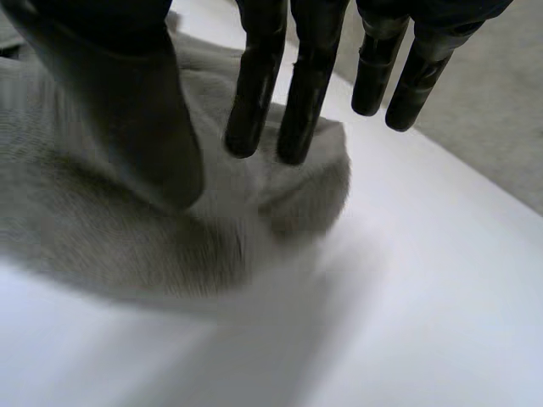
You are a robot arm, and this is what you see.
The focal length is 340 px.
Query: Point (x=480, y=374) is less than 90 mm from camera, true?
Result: no
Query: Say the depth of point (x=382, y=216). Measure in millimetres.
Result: 330 mm
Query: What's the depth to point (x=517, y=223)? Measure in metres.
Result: 0.483 m
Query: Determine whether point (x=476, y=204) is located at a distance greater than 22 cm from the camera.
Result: yes
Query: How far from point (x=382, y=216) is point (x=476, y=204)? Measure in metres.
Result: 0.227 m
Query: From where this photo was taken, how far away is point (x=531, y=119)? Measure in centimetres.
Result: 54.3 cm
